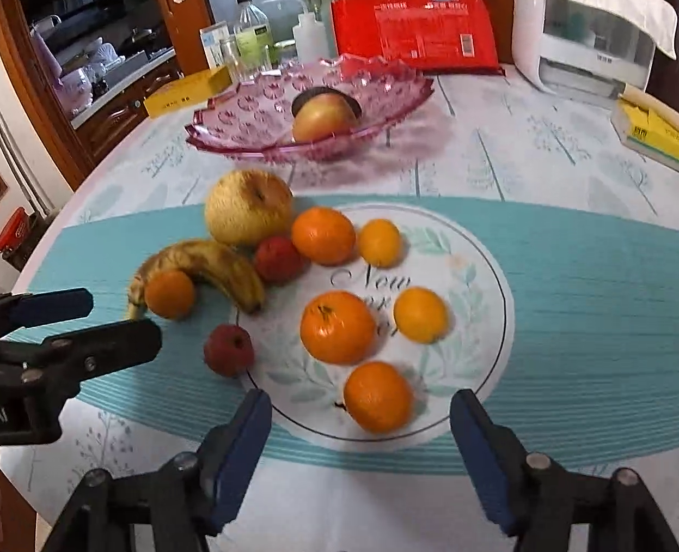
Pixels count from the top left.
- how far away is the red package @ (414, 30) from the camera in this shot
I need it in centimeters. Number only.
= 43.2
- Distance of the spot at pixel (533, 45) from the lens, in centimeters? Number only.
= 38.7
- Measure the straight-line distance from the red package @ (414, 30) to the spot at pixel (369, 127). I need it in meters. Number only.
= 0.354
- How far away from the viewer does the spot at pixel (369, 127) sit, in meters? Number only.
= 0.252
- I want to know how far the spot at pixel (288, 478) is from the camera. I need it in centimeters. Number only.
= 16.5
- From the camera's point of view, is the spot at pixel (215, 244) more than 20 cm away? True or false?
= true
